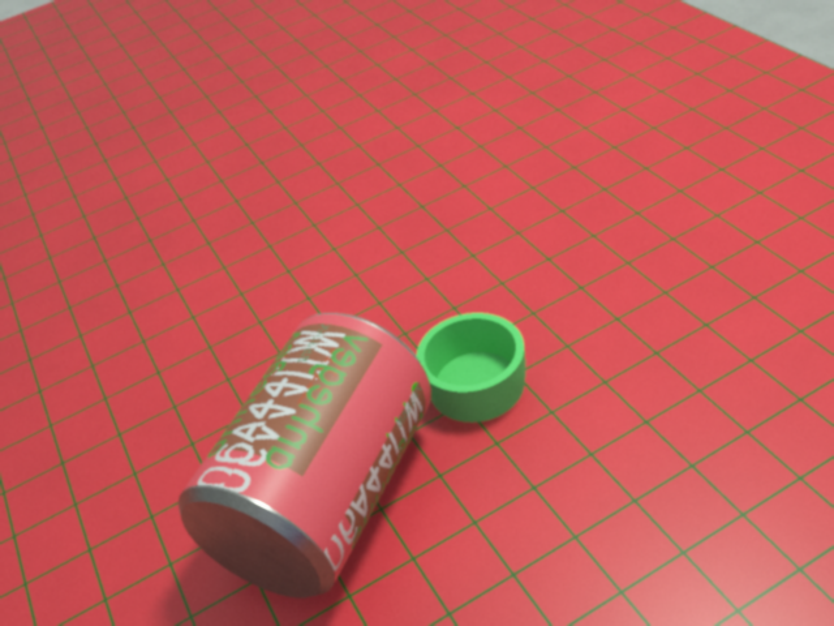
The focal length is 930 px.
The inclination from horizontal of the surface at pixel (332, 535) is 76 deg.
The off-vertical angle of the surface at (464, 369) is 90 deg.
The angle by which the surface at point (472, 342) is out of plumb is 6 deg.
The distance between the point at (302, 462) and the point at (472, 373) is 135 mm.
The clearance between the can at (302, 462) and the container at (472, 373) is 5 mm.
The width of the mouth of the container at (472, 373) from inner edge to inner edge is 46 mm.
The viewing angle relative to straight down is 48 deg.
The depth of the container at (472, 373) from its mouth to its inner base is 23 mm.
